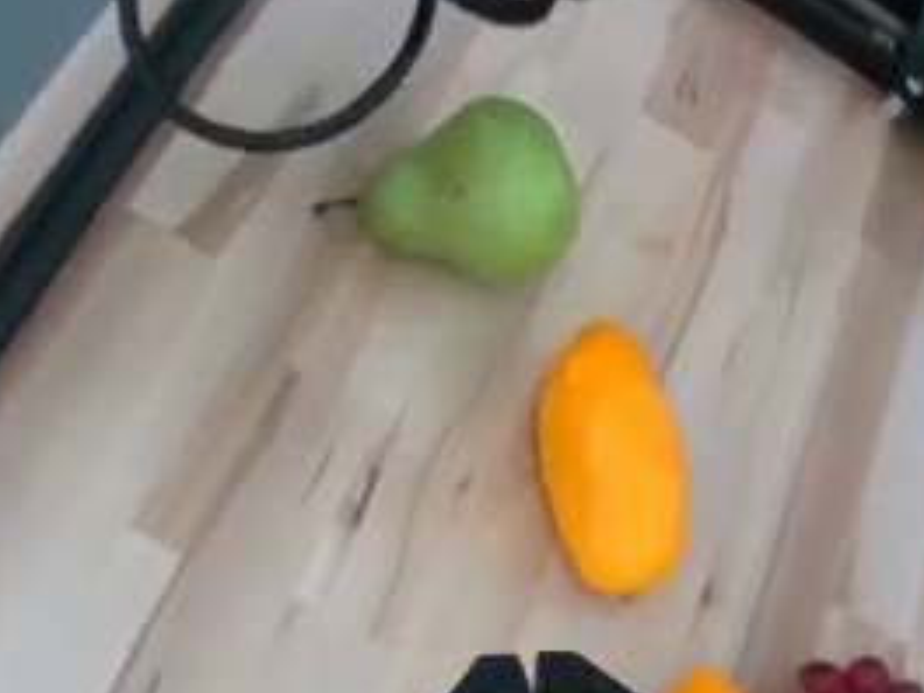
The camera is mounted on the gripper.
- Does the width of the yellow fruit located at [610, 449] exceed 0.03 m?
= Yes
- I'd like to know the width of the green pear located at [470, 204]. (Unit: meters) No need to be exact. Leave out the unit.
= 0.08
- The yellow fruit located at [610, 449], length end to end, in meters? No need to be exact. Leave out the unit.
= 0.10
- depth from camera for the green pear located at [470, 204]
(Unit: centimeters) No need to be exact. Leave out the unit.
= 45
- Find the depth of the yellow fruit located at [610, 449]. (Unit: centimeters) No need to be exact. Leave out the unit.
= 45
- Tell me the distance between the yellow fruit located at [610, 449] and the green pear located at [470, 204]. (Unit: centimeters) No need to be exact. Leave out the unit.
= 11
